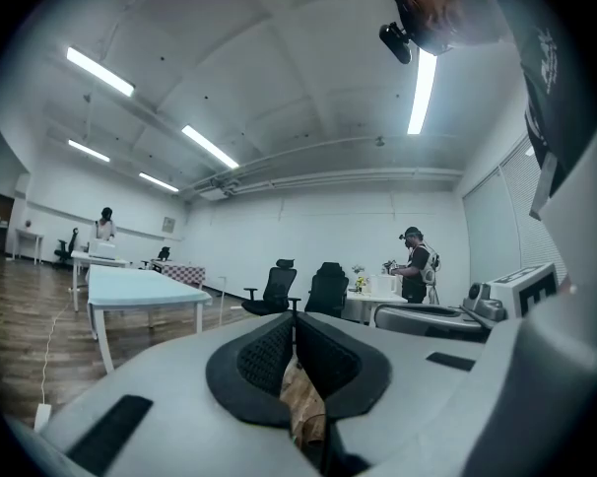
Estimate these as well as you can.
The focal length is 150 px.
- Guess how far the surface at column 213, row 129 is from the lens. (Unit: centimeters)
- around 244.3 cm
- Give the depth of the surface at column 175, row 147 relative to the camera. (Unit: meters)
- around 2.569 m
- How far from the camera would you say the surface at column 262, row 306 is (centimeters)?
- around 189.5 cm
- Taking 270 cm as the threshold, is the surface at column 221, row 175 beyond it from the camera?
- yes
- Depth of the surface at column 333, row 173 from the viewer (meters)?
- around 2.577 m
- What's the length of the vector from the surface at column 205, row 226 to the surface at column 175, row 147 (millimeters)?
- around 2558 mm
